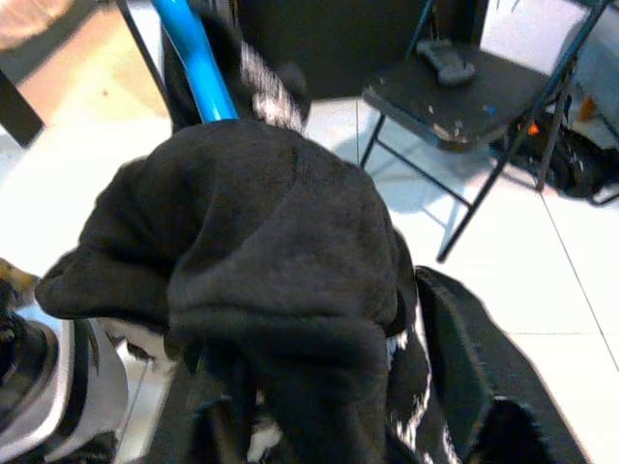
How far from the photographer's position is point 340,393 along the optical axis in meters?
0.071

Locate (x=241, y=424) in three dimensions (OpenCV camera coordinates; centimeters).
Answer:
(-1.2, 3.6, 6.9)

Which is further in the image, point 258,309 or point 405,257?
point 405,257

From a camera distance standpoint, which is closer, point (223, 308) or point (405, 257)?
point (223, 308)

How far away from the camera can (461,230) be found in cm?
101.0

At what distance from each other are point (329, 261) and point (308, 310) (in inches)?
0.40

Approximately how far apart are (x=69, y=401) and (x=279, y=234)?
0.975 ft

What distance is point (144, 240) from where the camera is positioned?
0.318ft

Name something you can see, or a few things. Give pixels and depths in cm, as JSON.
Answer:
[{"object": "bunched cloth", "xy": [272, 260], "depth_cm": 7.0}]

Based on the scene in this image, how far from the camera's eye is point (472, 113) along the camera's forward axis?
81.1cm

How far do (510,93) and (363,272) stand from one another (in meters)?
0.924

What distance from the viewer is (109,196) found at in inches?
3.95

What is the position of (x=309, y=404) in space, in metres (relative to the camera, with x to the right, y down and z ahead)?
(0.000, 0.033, 0.072)

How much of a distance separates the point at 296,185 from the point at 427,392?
58 mm

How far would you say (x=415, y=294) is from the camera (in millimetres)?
95

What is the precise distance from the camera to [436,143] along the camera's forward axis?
31.19 inches

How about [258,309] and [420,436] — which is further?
[420,436]

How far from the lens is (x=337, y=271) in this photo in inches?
2.82
